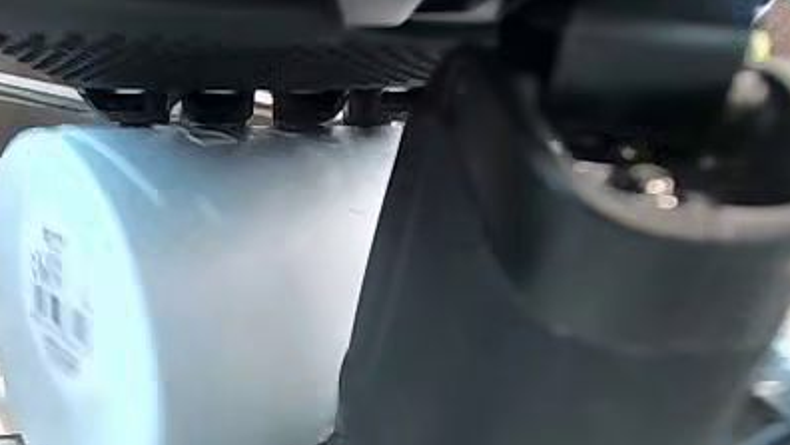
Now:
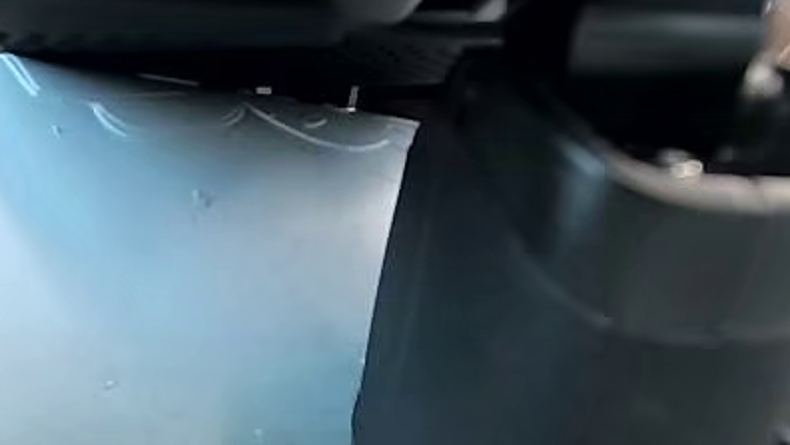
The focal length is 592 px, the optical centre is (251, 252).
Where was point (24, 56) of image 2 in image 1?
on the gripper
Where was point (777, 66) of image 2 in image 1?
on the gripper
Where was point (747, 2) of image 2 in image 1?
on the gripper
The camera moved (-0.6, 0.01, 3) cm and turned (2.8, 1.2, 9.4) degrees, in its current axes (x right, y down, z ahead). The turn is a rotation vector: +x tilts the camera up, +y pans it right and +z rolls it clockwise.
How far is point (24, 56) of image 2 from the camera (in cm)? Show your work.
Match in image 1: it moves with the camera, so can't triangulate
Depth by eye ~ 7.0 cm
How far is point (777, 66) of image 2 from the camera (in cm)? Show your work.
Match in image 1: it moves with the camera, so can't triangulate
Depth by eye ~ 4.7 cm
